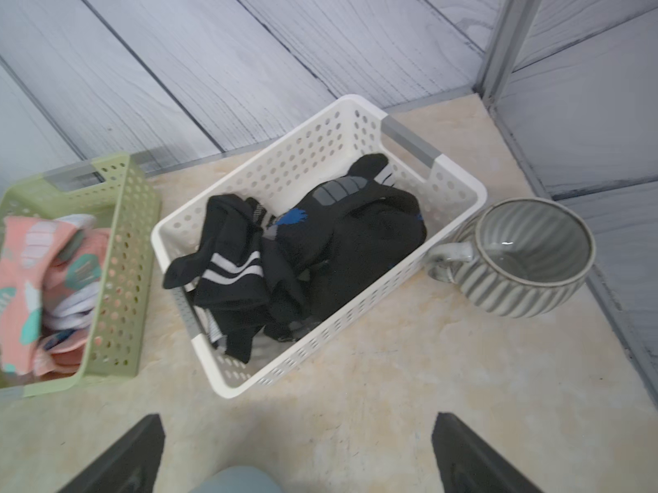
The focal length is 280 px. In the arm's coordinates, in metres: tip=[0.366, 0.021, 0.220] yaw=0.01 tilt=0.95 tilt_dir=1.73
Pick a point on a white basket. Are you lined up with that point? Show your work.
White basket: at (318, 151)
Going straight down, the gripper lands at: (344, 416)
Offset right in the image ~ -0.013 m
Offset up in the image ~ 0.302 m
Image right, in the arm's axes = (cos(yaw), sin(yaw)) = (cos(0.01), sin(0.01)) = (1.000, 0.010)
Image up, in the arm's axes = (-sin(yaw), cos(yaw)) = (-0.010, 1.000)
Move = offset right * image right + offset up * image up = -0.013 * (1.000, 0.010) + 0.302 * (-0.010, 1.000) = (-0.016, 0.302) m
Goal = tip + move = (0.366, 0.021) + (-0.016, 0.302) = (0.350, 0.323) m
Length of the move = sqrt((-0.016)**2 + 0.302**2) = 0.302 m
Lined up (within 0.02 m)? 0.302 >= 0.02, so no
